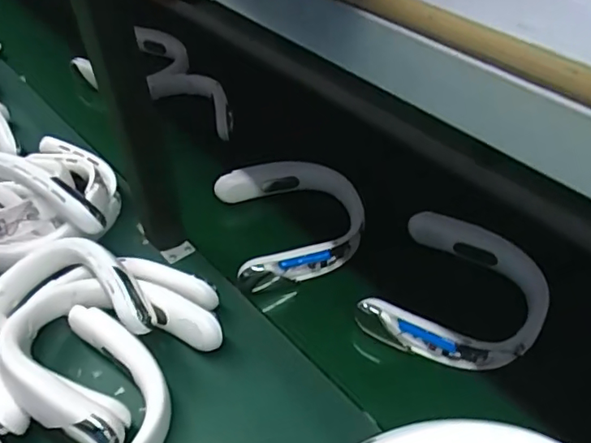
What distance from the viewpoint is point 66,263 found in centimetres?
69.6

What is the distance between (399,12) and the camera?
288 mm

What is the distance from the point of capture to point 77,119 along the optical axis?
1.189 meters

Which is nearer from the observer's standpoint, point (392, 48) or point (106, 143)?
point (392, 48)

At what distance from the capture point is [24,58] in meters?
1.188

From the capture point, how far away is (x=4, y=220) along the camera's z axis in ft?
2.320

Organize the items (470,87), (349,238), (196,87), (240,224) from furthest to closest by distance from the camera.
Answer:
(196,87) → (240,224) → (349,238) → (470,87)

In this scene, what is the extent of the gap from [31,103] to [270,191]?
2.172 feet

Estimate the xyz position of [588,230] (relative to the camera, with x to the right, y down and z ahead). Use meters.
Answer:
(0.420, 0.012, 0.788)

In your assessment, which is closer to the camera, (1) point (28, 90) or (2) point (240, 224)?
(2) point (240, 224)

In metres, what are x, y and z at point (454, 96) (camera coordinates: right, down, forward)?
(0.083, -0.066, 0.289)

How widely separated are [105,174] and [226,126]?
234 millimetres

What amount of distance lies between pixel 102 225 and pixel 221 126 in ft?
1.083

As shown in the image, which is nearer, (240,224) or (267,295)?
(267,295)

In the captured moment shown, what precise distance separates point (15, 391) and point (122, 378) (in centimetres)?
11.6

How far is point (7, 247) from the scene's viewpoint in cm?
71.4

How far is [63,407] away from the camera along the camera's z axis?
0.521 m

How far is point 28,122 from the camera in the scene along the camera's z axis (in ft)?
3.911

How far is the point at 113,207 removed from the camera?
806 mm

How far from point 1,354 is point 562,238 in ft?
2.454

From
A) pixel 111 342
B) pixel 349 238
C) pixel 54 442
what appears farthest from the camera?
pixel 349 238

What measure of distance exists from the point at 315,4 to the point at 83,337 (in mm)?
492

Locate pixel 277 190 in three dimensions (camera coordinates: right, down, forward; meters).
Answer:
(-0.029, -0.049, 0.864)
